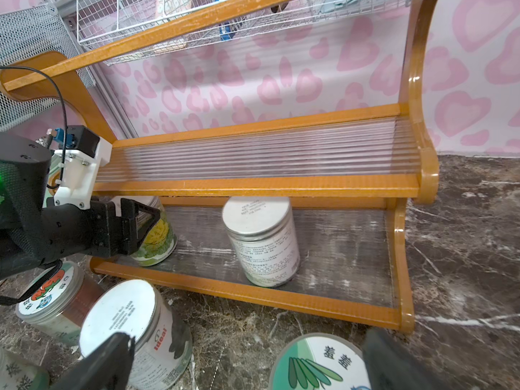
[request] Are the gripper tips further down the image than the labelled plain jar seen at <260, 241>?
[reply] yes
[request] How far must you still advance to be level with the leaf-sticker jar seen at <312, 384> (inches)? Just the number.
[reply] 1.8
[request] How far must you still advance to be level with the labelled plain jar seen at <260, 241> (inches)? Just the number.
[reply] 6.6
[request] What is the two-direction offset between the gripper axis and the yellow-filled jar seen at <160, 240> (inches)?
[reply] left: 5.6 and down: 5.3
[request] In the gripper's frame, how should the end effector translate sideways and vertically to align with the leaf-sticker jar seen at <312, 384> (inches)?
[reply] right: 2.0 and down: 4.2
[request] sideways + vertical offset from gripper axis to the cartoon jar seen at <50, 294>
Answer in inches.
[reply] left: 10.4 and down: 6.1
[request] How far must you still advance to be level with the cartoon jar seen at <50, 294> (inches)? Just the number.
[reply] 7.1
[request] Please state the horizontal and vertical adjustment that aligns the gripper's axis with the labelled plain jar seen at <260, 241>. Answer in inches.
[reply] right: 0.6 and down: 2.6
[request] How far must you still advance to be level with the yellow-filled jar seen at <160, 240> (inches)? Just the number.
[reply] 10.7
